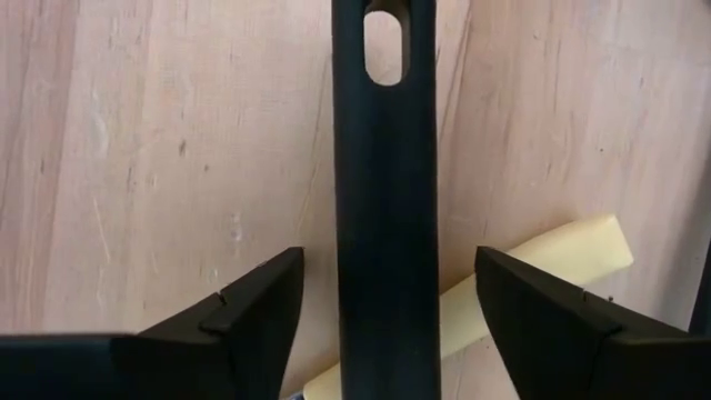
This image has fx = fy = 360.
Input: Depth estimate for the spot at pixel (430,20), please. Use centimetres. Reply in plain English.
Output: In camera coordinates, the spot at pixel (430,20) has a depth of 7.9 cm.
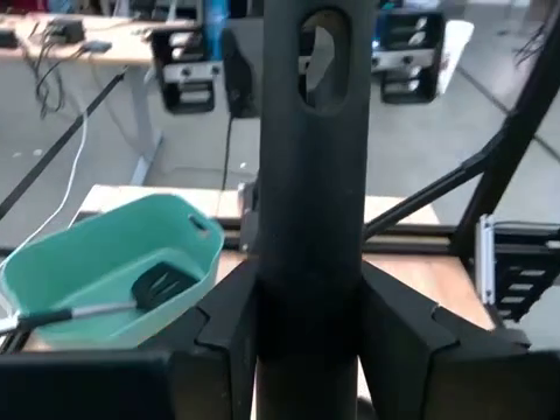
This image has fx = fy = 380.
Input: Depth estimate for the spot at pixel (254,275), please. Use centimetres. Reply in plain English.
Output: In camera coordinates, the spot at pixel (254,275) has a depth of 9.2 cm.
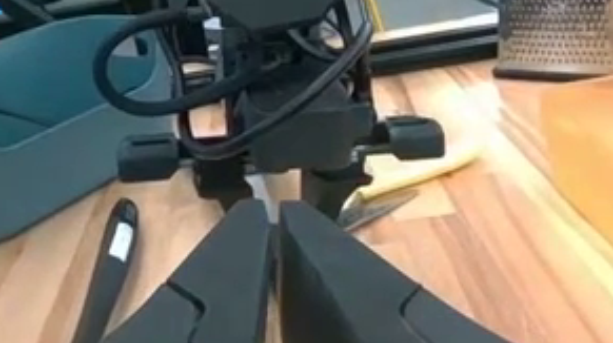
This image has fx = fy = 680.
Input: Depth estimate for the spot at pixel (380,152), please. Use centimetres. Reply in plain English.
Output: In camera coordinates, the spot at pixel (380,152) has a depth of 39.9 cm.
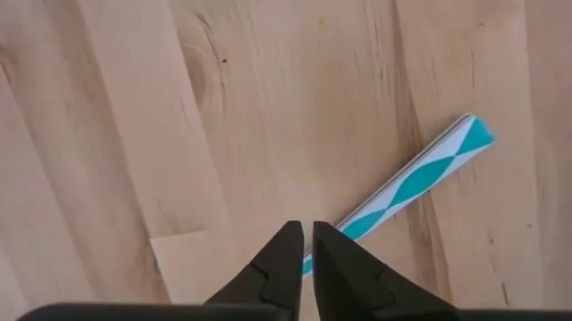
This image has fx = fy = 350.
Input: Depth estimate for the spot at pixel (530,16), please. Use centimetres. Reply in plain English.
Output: In camera coordinates, the spot at pixel (530,16) has a depth of 14.0 cm.
